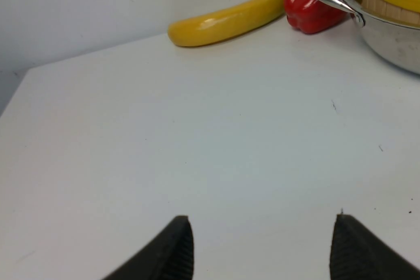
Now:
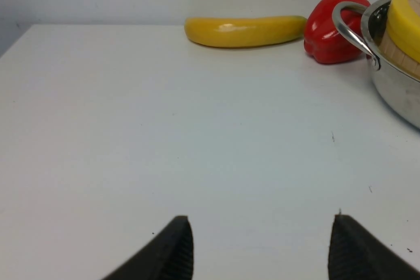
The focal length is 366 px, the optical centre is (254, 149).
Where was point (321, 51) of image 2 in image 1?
[305, 21]
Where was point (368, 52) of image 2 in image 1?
[350, 10]
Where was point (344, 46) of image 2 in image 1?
[327, 11]
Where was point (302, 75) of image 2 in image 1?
[292, 51]
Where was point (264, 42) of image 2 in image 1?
[248, 27]
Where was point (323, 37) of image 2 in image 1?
[303, 7]
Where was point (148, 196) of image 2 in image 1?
[165, 205]
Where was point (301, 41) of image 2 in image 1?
[284, 17]
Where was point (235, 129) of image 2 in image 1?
[235, 121]
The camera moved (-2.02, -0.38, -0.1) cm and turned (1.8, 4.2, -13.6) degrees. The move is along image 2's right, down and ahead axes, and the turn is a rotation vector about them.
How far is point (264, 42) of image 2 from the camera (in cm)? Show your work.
Match in image 1: (248, 27)
Lens distortion: small
With the camera's turn undone = (248, 27) rotated by (-1.8, -4.2, 13.6) degrees = (249, 38)
Disparity in x = 249 - 264 = -15 px
Pixels from centre = 249 - 254 = -5 px
Depth = (focal length · move right - pixels from centre · move ahead) / disparity = (366 · (-2.02) - (-5) · (-0.1)) / (-15) = (-739.32 - 0.5) / (-15) = -739.82 / (-15) = 49.3 cm
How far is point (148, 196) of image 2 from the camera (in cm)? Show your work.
Match in image 1: (165, 205)
Lens distortion: small
With the camera's turn undone = (165, 205) rotated by (-1.8, -4.2, 13.6) degrees = (123, 192)
Disparity in x = 123 - 148 = -25 px
Pixels from centre = 123 - 254 = -131 px
Depth = (focal length · move right - pixels from centre · move ahead) / disparity = (366 · (-2.02) - (-131) · (-0.1)) / (-25) = (-739.32 - 13.1) / (-25) = -752.42 / (-25) = 30.1 cm
